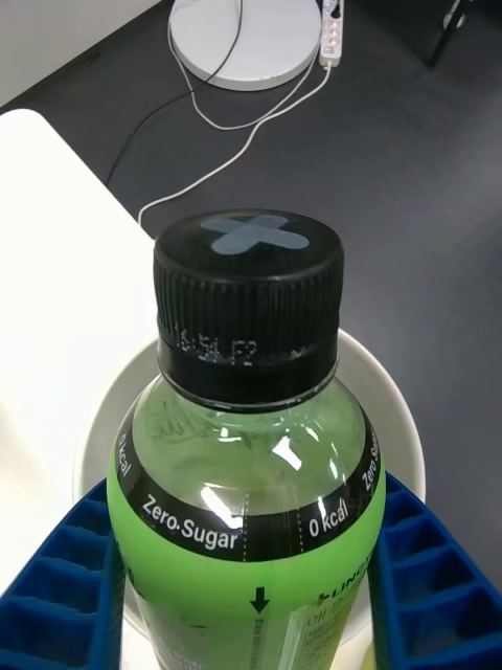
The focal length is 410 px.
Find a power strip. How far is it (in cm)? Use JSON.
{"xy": [332, 30], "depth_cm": 155.5}
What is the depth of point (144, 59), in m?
1.548
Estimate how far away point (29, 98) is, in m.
1.494
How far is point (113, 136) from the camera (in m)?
1.445
